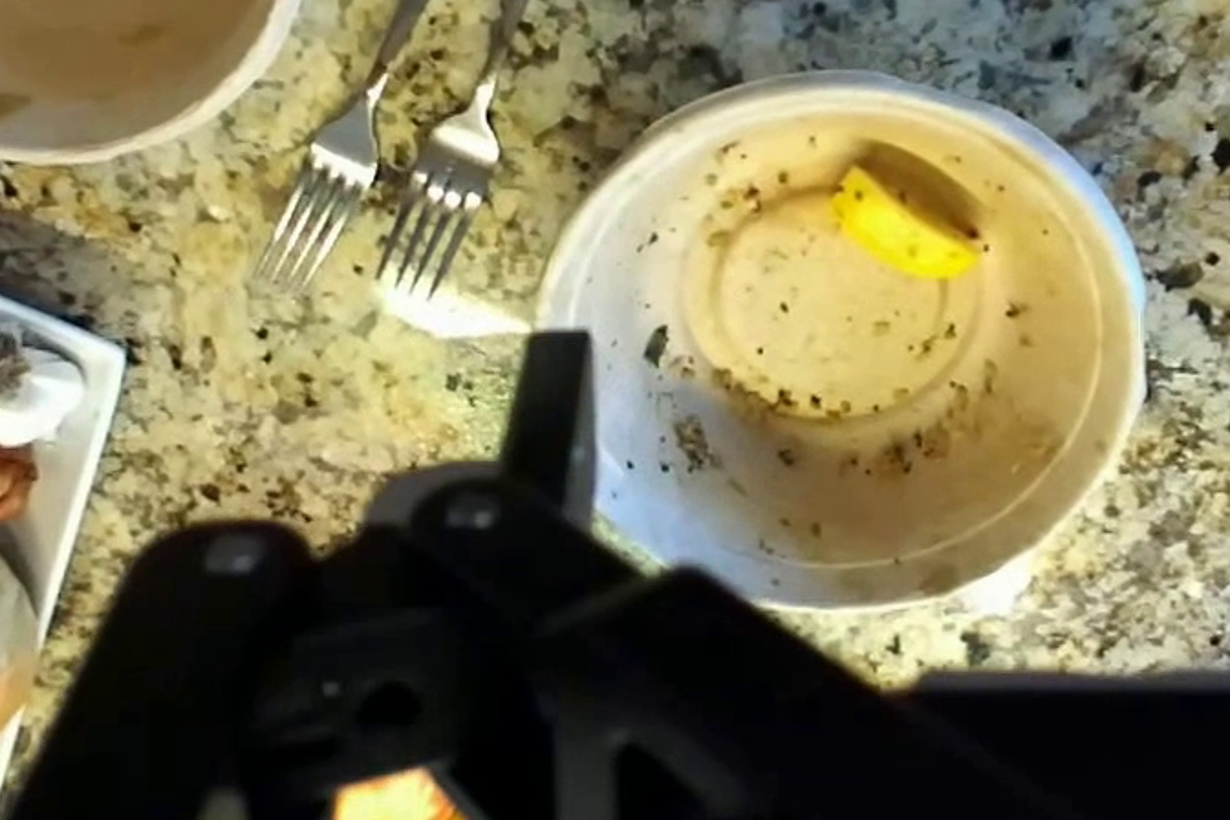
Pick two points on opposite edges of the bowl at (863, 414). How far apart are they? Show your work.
Actual size ≈ 17.8 cm
Opposite edges: (775, 80), (930, 595)
Apparent size = √((930 - 775)² + (595 - 80)²) = 538 px
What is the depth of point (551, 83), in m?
0.471
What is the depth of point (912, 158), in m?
0.466
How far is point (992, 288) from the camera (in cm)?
48.6
